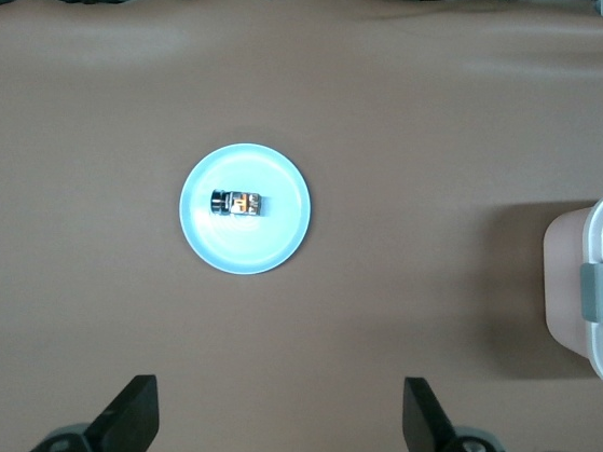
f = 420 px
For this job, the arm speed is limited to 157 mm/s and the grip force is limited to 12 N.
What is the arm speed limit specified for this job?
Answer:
The arm speed limit is 157 mm/s.
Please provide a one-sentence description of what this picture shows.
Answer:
A small object with a black end and a metallic, orange-tinged body rests on a light blue plate on a plain greyish-brown surface, with part of a pale container at the right edge and two dark gripper fingers at the bottom.
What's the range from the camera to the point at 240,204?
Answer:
0.576m
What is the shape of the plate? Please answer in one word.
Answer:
Round
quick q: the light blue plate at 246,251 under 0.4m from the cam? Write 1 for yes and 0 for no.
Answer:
0
